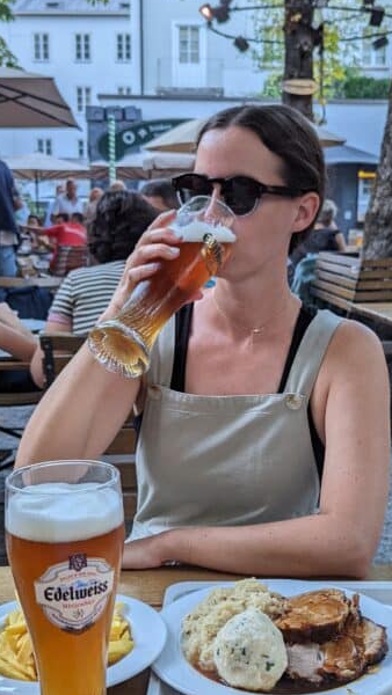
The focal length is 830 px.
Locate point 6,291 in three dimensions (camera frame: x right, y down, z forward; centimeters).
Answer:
(-130, -38, 578)

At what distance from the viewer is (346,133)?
28.2 m

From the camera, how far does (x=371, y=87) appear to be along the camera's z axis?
2866cm

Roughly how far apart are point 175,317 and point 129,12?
135 ft

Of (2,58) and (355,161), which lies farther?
(355,161)

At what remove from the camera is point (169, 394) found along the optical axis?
1.77m

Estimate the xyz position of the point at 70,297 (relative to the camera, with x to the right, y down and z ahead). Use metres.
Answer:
(-0.61, -0.24, 4.08)

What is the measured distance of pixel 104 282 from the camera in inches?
156

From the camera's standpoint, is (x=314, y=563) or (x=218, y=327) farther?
(x=218, y=327)

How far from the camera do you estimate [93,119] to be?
24753 mm

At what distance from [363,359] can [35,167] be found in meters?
19.1

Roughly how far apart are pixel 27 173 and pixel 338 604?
2394cm

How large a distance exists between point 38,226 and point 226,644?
70.3 feet

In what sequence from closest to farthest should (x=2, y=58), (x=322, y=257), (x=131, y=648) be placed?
(x=131, y=648) → (x=322, y=257) → (x=2, y=58)

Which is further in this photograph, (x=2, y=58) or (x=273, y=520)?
(x=2, y=58)

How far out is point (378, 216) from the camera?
6.95 m

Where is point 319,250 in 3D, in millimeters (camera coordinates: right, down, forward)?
(1584, -1238, 10702)

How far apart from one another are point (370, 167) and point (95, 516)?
94.2 feet

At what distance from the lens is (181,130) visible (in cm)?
1236

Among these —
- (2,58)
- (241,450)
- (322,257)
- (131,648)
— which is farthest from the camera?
(2,58)

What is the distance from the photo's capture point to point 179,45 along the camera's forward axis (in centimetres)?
3319

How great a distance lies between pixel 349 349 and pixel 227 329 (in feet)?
0.95

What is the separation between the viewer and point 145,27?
33149 millimetres
